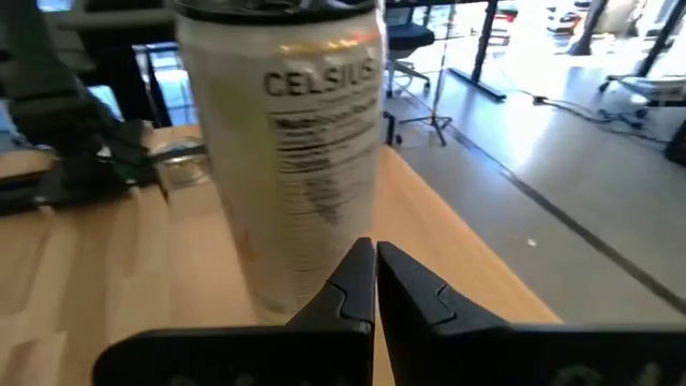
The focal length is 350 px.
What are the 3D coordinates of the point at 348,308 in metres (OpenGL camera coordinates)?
(0.000, -0.021, -0.063)

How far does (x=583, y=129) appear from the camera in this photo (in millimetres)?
2518

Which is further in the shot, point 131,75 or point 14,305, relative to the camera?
point 131,75

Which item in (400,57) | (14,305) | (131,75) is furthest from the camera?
(400,57)

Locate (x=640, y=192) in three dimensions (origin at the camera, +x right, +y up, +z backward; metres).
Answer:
(1.625, 0.000, -1.928)

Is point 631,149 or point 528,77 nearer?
point 631,149

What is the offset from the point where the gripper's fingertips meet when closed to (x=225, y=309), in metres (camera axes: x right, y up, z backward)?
(-0.080, -0.047, -0.084)

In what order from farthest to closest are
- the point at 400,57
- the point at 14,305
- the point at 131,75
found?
the point at 400,57 → the point at 131,75 → the point at 14,305

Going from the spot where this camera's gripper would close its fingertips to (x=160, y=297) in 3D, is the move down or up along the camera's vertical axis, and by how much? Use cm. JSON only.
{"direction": "down", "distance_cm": 9.4}

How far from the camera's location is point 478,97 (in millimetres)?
2951

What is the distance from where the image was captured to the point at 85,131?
443 millimetres

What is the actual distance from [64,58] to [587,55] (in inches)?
176.36

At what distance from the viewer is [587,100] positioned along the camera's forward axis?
9.382 feet

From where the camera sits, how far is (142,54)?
85.4cm

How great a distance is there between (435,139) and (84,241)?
2210mm

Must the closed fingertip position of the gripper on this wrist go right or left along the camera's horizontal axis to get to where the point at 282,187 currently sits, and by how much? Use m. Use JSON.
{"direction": "left", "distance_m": 0.031}

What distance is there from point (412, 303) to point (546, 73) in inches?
153.89

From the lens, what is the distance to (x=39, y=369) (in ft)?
1.013

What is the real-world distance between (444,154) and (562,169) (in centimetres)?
70.6

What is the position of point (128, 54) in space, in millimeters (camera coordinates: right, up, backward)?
(-499, 311, -774)

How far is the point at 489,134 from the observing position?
95.88 inches

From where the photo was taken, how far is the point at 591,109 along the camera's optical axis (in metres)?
2.728

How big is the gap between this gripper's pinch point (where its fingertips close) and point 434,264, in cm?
12.1

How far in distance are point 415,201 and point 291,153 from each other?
182mm

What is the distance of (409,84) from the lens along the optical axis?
304.7 cm

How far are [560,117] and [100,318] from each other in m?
3.067

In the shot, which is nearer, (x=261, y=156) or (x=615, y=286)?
(x=261, y=156)
